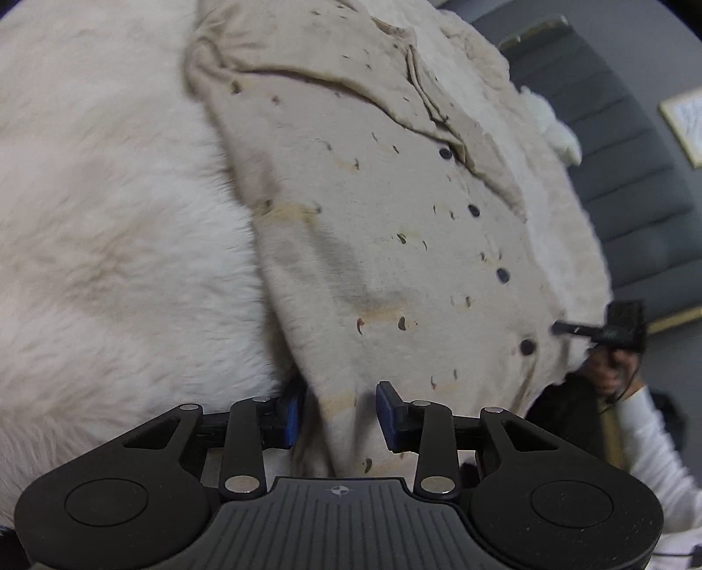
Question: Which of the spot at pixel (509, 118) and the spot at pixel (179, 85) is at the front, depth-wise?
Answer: the spot at pixel (179, 85)

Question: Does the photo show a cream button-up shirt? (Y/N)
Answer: Y

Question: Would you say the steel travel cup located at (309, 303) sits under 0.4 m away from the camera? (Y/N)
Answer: not found

